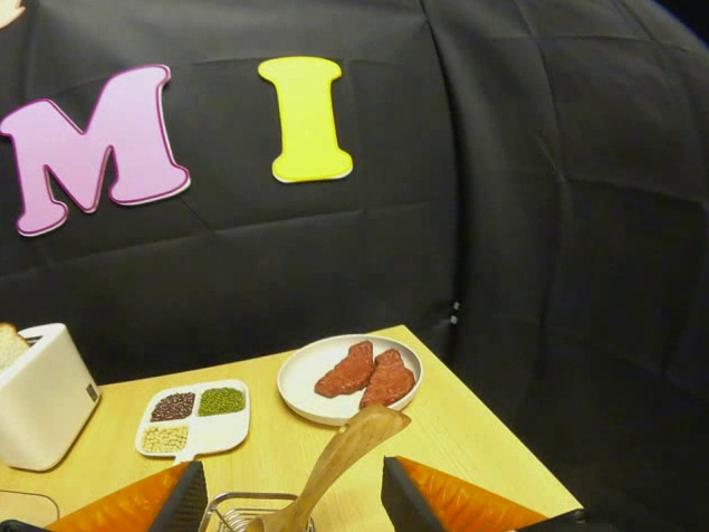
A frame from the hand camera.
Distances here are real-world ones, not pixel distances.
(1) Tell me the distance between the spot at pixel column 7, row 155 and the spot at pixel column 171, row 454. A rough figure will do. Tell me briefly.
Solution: Roughly 676 mm.
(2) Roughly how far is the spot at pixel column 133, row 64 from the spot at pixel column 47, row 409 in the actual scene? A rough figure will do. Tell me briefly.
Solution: Roughly 693 mm in a straight line.
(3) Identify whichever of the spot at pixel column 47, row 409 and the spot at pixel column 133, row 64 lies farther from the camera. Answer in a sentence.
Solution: The spot at pixel column 133, row 64 lies farther out.
